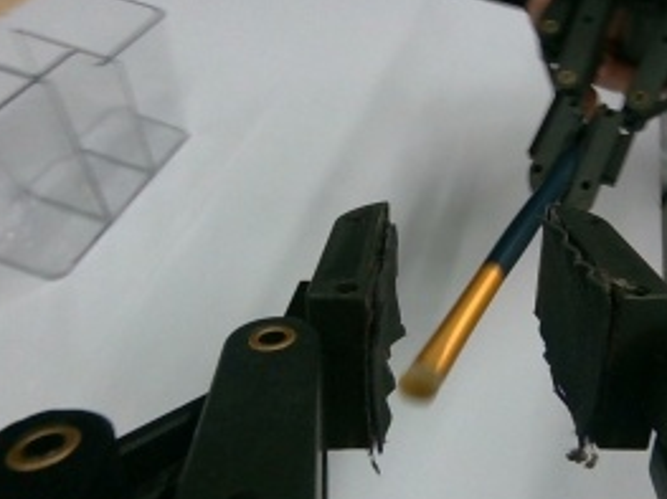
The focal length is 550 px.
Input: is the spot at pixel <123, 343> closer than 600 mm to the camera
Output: Yes
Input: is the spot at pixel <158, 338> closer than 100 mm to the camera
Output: No
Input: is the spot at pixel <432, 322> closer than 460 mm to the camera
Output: Yes
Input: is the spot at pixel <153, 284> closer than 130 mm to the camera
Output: No
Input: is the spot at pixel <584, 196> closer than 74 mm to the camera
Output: No
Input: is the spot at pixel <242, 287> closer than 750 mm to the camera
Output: Yes
